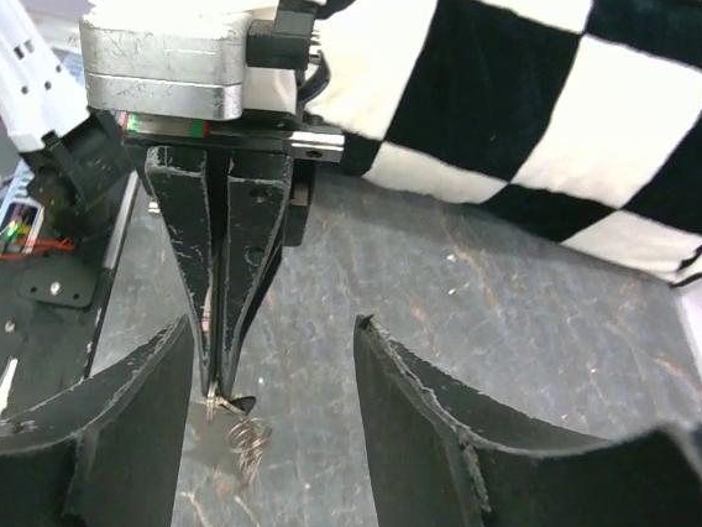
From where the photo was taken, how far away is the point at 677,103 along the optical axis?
0.57 metres

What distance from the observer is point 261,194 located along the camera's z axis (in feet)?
0.61

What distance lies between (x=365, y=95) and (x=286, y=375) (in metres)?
0.29

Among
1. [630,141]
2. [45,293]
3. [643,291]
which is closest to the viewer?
[45,293]

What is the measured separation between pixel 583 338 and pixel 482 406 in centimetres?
64.4

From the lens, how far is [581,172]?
0.61m

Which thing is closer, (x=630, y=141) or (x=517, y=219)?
(x=630, y=141)

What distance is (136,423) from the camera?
0.271 ft

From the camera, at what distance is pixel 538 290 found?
0.69m

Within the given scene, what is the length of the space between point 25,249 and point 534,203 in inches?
21.95

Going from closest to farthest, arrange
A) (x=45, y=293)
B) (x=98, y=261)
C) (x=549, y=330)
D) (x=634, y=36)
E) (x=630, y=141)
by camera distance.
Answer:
(x=45, y=293)
(x=98, y=261)
(x=634, y=36)
(x=630, y=141)
(x=549, y=330)

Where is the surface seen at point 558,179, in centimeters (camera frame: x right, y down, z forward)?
(22.0, -9.0, 61.2)

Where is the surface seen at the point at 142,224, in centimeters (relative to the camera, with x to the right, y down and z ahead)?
(-22.6, -4.2, 55.6)

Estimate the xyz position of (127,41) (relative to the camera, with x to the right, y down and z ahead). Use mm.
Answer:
(-54, -54, 123)

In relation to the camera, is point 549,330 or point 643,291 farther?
point 643,291

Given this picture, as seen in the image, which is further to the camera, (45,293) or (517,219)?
(517,219)

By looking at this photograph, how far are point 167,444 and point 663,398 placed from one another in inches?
27.56

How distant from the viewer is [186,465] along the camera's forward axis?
17.88 inches

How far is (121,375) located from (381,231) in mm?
571

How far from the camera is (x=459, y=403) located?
8.9cm

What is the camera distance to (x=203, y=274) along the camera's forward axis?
21.3 centimetres

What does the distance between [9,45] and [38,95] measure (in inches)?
1.55

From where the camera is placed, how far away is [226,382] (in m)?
0.24
